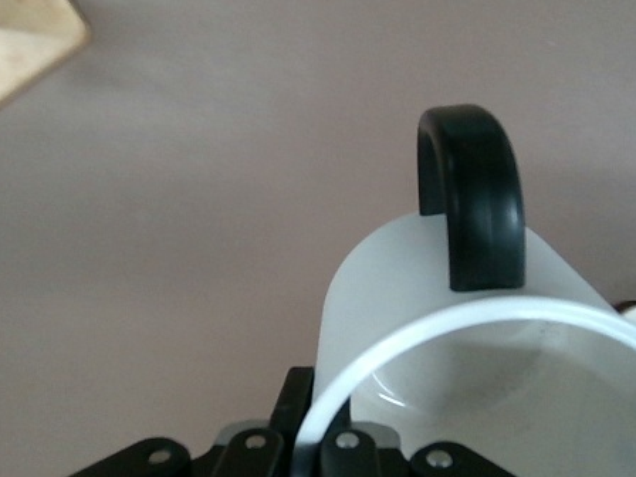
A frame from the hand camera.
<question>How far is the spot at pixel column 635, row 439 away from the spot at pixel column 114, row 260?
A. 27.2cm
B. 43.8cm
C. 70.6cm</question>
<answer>B</answer>
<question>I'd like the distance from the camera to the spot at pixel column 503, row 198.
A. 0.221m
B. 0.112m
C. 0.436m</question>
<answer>B</answer>
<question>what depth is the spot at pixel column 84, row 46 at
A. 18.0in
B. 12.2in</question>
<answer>A</answer>
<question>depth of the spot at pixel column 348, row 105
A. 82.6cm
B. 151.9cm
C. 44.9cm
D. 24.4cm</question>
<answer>C</answer>
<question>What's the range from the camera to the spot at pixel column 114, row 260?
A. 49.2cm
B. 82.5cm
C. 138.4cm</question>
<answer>A</answer>
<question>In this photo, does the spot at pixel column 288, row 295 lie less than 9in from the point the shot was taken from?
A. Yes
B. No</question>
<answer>B</answer>
